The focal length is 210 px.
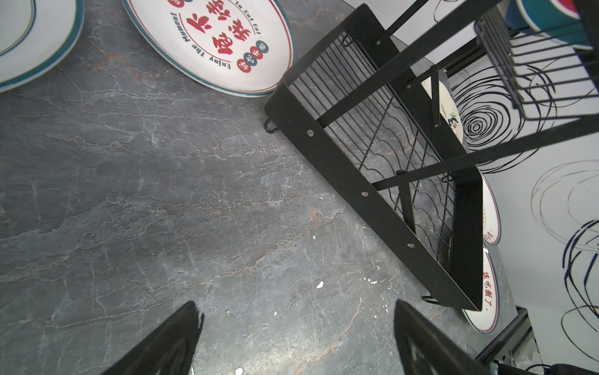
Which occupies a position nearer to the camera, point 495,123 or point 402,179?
point 402,179

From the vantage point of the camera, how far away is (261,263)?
22.7 centimetres

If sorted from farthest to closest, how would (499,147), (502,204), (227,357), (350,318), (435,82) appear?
(502,204) → (435,82) → (350,318) → (227,357) → (499,147)

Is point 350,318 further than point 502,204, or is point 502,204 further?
point 502,204

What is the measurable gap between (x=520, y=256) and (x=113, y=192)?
897 millimetres

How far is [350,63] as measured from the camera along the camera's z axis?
0.390 metres

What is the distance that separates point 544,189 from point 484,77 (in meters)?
0.360

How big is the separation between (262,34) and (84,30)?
0.193 metres

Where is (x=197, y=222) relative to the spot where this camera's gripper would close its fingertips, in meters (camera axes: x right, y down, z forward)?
(-0.097, -0.021, 0.110)

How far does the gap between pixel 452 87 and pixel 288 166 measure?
80.2 centimetres

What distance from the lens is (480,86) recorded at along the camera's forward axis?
26.91 inches

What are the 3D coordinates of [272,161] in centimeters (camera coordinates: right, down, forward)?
(-3.2, -3.3, 26.5)

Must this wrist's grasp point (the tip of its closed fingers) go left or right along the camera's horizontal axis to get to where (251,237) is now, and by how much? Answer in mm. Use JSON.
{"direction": "left", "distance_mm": 49}

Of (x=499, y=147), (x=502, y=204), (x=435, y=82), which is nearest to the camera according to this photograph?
(x=499, y=147)

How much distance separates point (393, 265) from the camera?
1.117 feet

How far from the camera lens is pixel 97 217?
0.167 metres

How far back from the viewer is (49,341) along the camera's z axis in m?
0.140

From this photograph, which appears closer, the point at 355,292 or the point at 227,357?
the point at 227,357

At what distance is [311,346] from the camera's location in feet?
0.770

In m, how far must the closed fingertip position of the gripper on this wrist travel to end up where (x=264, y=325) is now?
0.147

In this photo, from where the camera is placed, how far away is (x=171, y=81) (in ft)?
0.731

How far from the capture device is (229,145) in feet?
0.786

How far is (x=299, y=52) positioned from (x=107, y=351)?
0.396 metres

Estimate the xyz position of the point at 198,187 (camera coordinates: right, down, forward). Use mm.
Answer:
(-101, -2, 212)

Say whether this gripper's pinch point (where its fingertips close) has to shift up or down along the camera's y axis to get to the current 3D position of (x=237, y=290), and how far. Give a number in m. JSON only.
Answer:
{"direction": "down", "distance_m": 0.043}

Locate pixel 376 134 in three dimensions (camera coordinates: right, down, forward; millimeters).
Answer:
(132, -87, 355)
